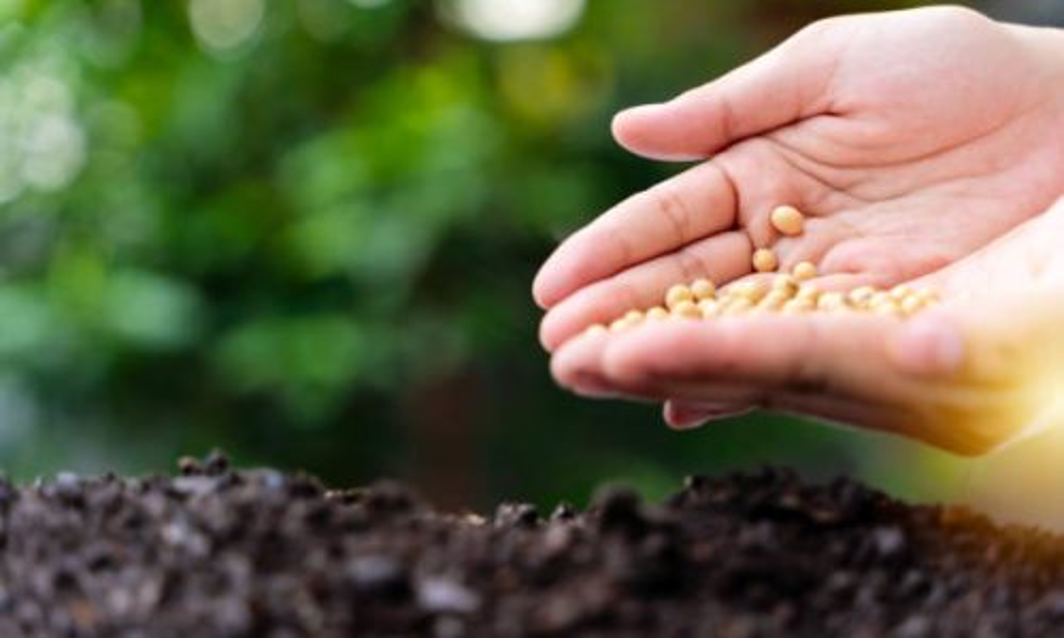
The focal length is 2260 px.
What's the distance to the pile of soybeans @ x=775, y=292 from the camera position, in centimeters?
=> About 60.6 centimeters from the camera.
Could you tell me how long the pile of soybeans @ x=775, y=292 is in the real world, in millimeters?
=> Somewhere around 93 millimeters.
